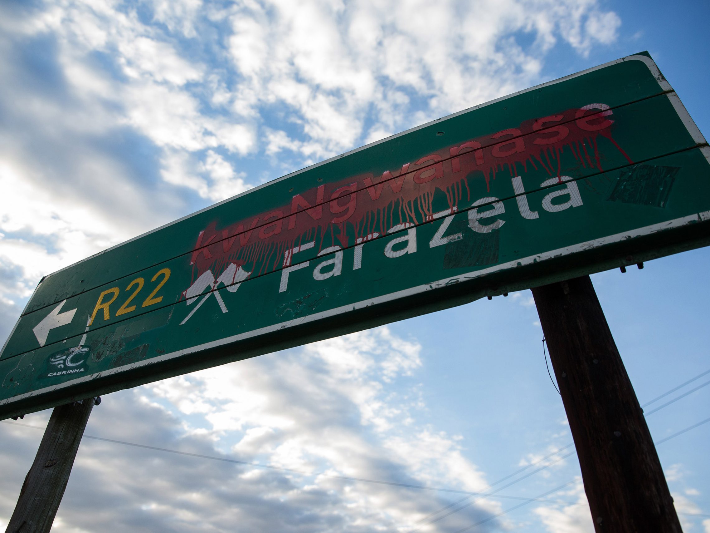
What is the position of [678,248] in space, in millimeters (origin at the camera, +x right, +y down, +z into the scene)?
(1449, -82, 2123)

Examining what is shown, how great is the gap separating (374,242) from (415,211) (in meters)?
0.31

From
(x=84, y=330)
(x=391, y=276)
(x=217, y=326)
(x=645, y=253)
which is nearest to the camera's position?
(x=645, y=253)

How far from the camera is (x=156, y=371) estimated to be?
3.26 metres

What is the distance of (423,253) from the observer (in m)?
2.64

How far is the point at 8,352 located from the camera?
4.29m

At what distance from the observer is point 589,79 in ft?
9.78

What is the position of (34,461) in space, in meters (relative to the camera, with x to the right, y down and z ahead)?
(-2.40, 1.46, 3.60)

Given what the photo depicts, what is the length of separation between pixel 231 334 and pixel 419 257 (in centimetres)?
130

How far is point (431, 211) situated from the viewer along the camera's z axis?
9.25ft

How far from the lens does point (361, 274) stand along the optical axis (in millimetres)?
2795

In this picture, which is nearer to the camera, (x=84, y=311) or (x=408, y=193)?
(x=408, y=193)

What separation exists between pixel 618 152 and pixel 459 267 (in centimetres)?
103

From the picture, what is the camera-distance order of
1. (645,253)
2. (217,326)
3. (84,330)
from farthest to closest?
(84,330)
(217,326)
(645,253)

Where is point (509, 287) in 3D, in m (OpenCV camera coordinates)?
(0.75, 0.10, 2.32)

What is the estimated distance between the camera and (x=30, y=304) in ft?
15.7

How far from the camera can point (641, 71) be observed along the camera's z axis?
2.83m

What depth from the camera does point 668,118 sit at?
98.9 inches

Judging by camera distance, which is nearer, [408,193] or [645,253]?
[645,253]

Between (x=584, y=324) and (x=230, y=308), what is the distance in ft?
7.09

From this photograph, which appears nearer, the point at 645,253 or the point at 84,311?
the point at 645,253

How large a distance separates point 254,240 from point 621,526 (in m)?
2.81

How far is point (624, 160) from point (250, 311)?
91.1 inches
